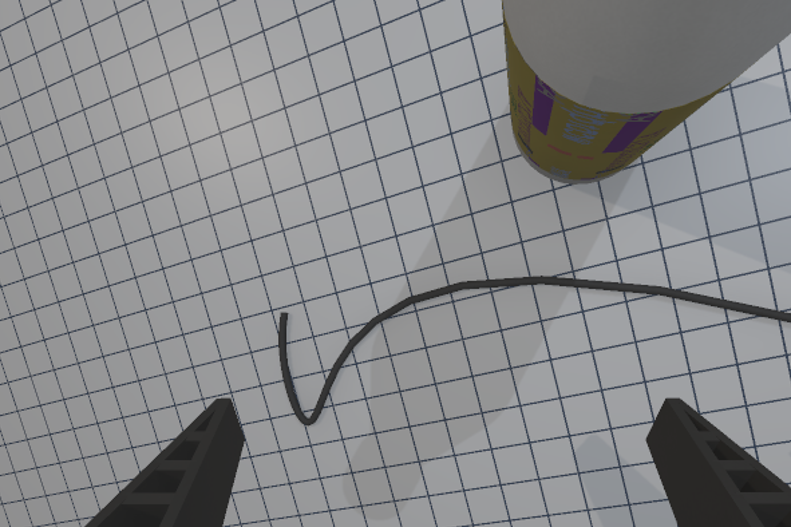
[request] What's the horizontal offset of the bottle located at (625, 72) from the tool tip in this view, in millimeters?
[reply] 32 mm right.
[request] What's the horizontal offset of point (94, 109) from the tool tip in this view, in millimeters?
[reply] 194 mm left.
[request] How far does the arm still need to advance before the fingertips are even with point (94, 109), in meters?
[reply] 0.22 m.
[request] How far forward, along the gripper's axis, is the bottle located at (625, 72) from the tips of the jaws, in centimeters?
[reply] 2 cm.
